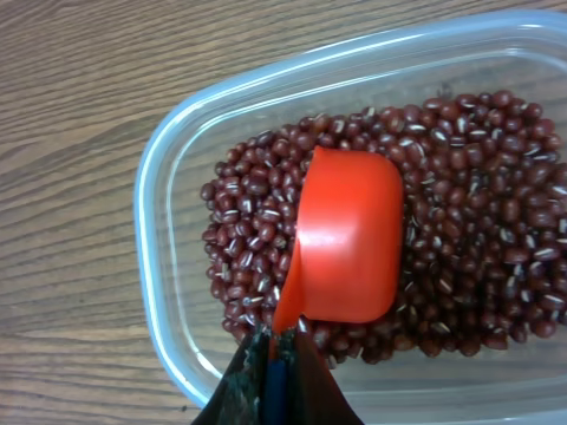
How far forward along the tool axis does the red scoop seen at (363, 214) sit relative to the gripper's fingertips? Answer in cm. around 3.8 cm
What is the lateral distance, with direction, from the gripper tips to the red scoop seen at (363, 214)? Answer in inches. right by 0.9 in
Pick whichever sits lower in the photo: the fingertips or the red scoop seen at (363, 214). the fingertips
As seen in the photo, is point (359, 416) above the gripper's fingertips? no
